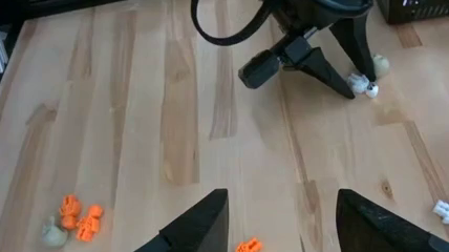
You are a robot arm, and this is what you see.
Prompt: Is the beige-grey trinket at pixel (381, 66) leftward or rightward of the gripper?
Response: I'm going with right.

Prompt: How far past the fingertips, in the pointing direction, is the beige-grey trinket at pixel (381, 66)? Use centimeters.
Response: About 27.3 cm along the axis.

